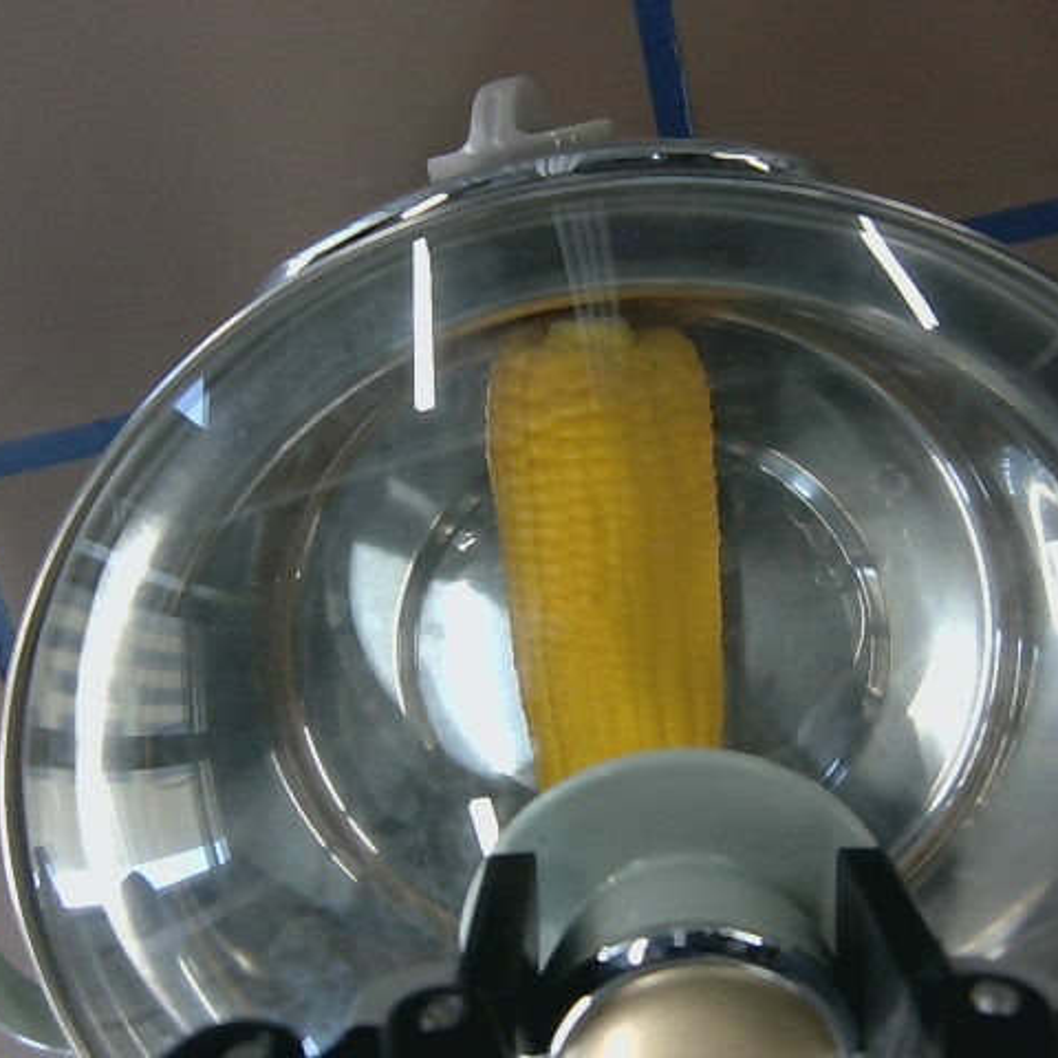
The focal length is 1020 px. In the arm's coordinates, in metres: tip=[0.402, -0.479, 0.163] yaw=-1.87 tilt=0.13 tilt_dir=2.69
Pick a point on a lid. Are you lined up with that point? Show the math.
Lid: pixel (1008, 589)
Going straight down, the gripper lands at: (686, 905)
Gap right in the picture ~ 0.087 m
Gap up in the picture ~ 0.021 m
Picture right, in the arm's axes = (cos(yaw), sin(yaw)) = (cos(-1.87), sin(-1.87)) = (-0.295, -0.956)
Picture up, in the arm's axes = (-sin(yaw), cos(yaw)) = (0.956, -0.295)
Move = gap right * picture right + gap up * picture up = 0.087 * (-0.295, -0.956) + 0.021 * (0.956, -0.295) = (-0.006, -0.089) m
Goal = tip + move = (0.402, -0.479) + (-0.006, -0.089) = (0.396, -0.568) m
Distance to move = sqrt((-0.006)**2 + (-0.089)**2) = 0.089 m
Lined up (within 0.02 m)? 0.089 >= 0.02, so no
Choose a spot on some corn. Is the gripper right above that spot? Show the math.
Corn: pixel (596, 408)
Going straight down, the gripper lands at: (686, 905)
Gap right in the picture ~ -0.015 m
Gap up in the picture ~ 0.072 m
Picture right, in the arm's axes = (cos(yaw), sin(yaw)) = (cos(-1.87), sin(-1.87)) = (-0.295, -0.956)
Picture up, in the arm's axes = (-sin(yaw), cos(yaw)) = (0.956, -0.295)
Move = gap right * picture right + gap up * picture up = -0.015 * (-0.295, -0.956) + 0.072 * (0.956, -0.295) = (0.073, -0.007) m
Goal = tip + move = (0.402, -0.479) + (0.073, -0.007) = (0.475, -0.486) m
Distance to move = sqrt(0.073**2 + (-0.007)**2) = 0.073 m
Lined up (within 0.02 m)? 0.073 >= 0.02, so no
